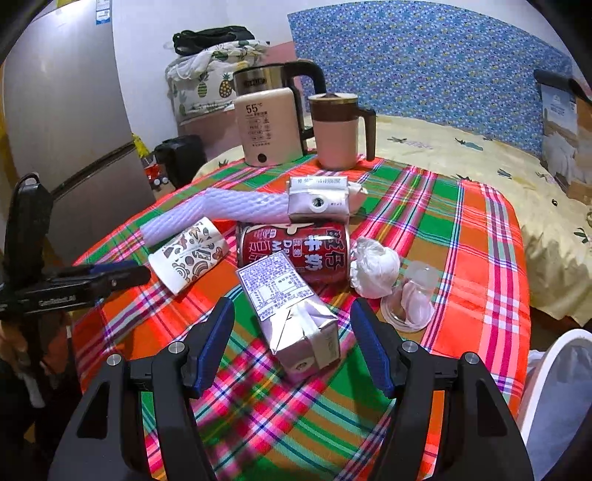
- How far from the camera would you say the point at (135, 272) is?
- 15.6 cm
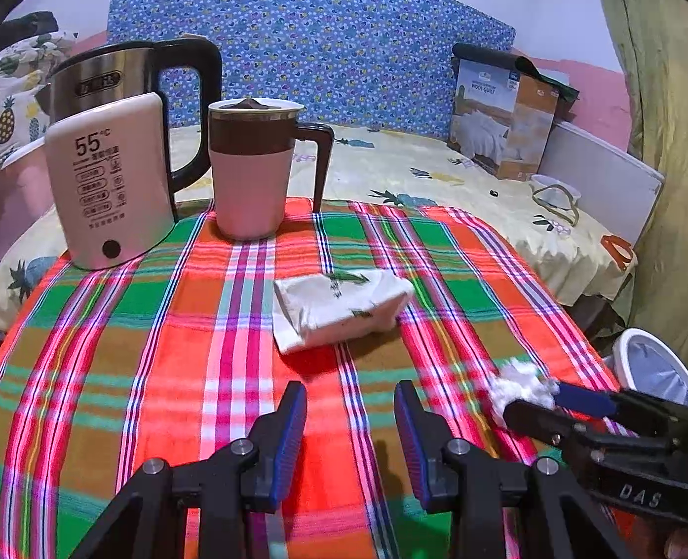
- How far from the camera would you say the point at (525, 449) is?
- 14.7 cm
